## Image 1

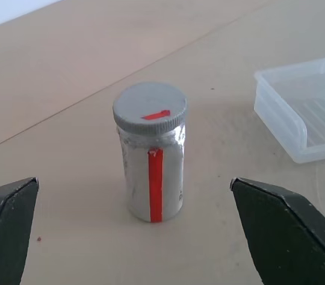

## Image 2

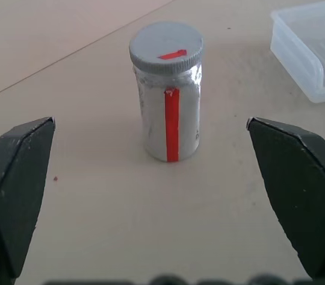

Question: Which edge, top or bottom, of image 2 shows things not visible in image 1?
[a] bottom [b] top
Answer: [a] bottom

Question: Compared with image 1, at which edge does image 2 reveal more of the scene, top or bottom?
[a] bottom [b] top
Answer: [a] bottom

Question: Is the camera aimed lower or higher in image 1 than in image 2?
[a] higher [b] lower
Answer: [a] higher

